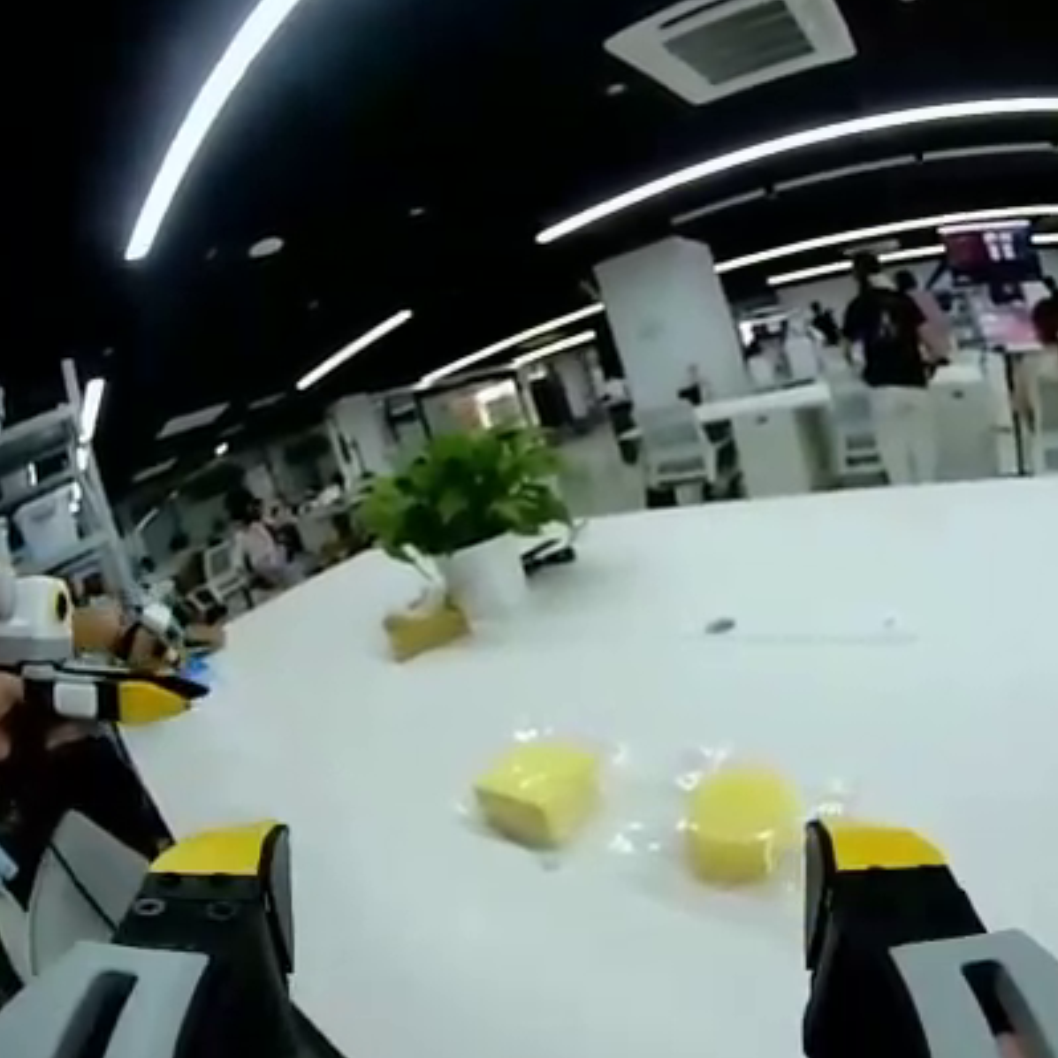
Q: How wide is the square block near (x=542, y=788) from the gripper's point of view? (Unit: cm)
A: 10.0
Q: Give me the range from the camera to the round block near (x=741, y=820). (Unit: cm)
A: 32.4
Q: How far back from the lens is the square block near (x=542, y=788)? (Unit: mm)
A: 421
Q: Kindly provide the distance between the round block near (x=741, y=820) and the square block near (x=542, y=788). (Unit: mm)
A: 161
